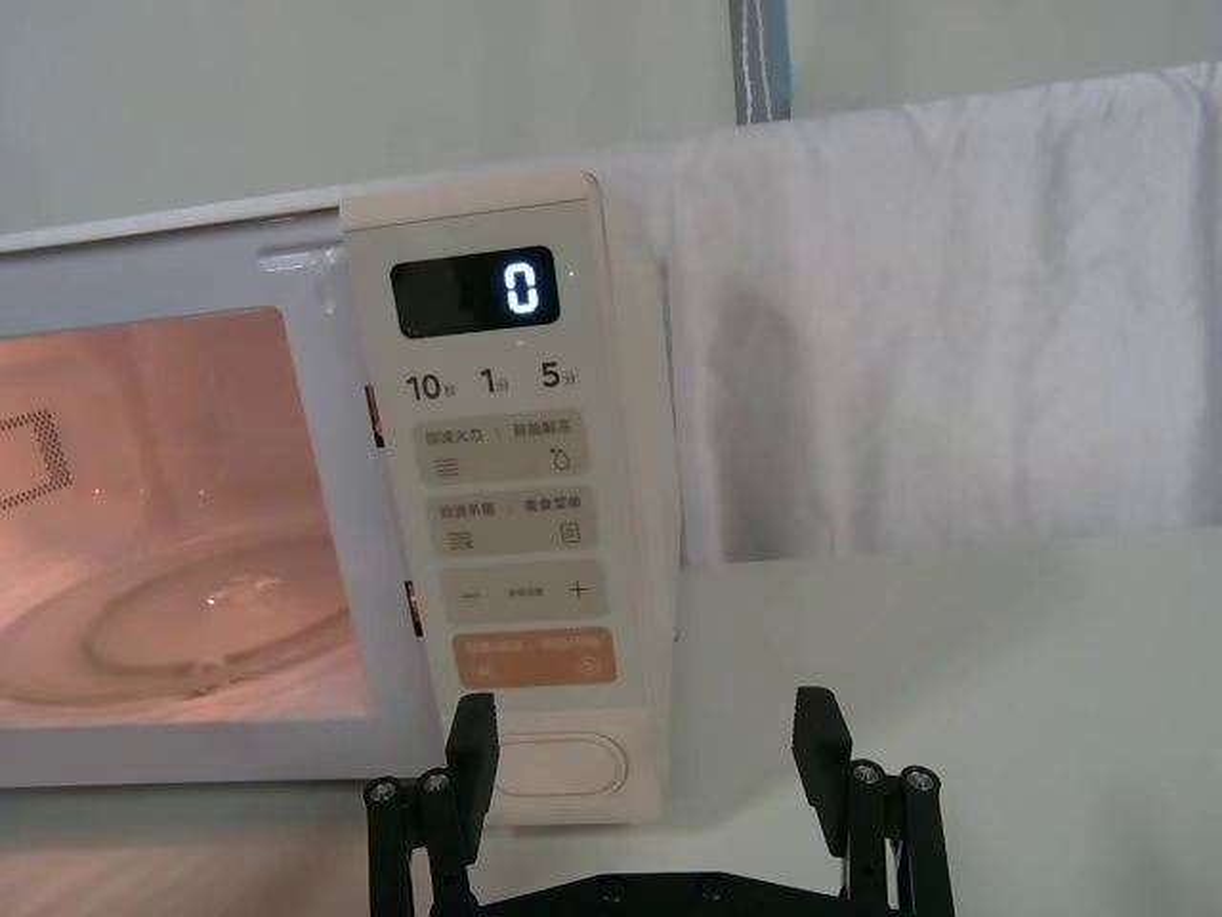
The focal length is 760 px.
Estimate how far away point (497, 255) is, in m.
0.231
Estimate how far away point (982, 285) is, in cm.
54.7
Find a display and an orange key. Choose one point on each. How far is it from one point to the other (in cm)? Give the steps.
Display: pixel (480, 293), depth ≈ 23.5 cm
Orange key: pixel (537, 661), depth ≈ 27.1 cm
Offset in the image plane ≈ 12.5 cm
Depth offset = 27.1 - 23.5 = 3.6 cm
Total distance = sqrt(offset in the image plane^2 + depth offset^2) = sqrt(12.5^2 + 3.6^2) = 13.0 cm
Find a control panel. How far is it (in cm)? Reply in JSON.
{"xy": [554, 763], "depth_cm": 28.4}
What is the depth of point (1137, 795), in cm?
29.3
